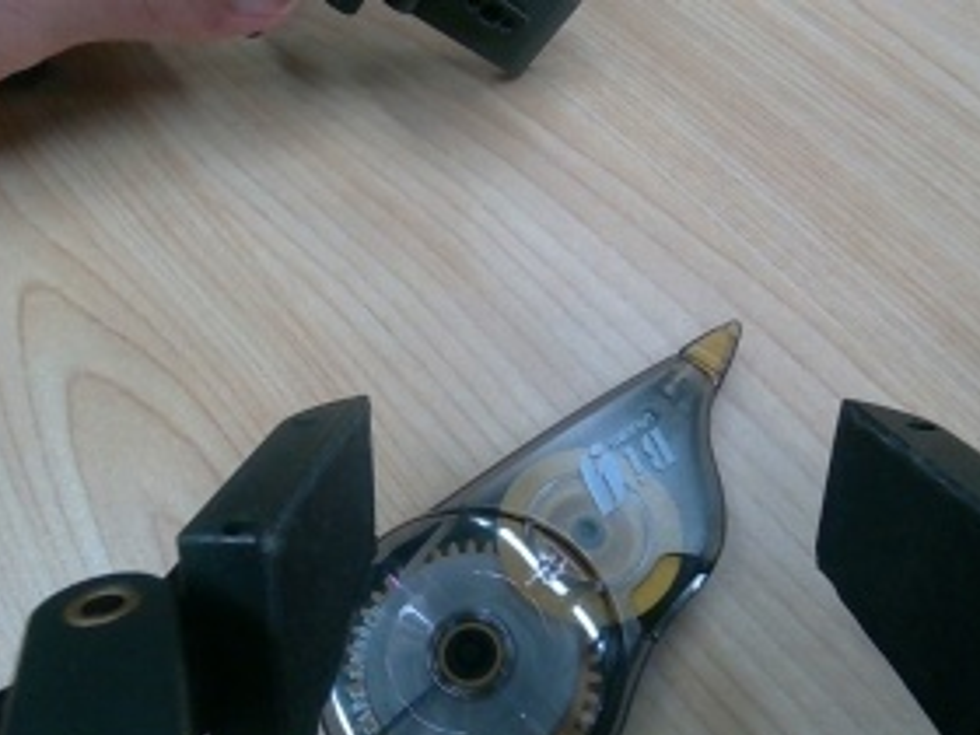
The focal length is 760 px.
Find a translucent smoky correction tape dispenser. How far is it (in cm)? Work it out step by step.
Pixel: (533, 586)
Edges: (447, 501), (667, 624)
Apparent size = √((667 − 447)² + (624 − 501)²) = 252 px
Real size ≈ 4.1 cm
Depth = focal length × real size ÷ apparent size = 760 × 4.1 ÷ 252 = 12.4 cm
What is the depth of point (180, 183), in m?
0.180
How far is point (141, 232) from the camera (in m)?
0.174
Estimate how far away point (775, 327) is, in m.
0.160
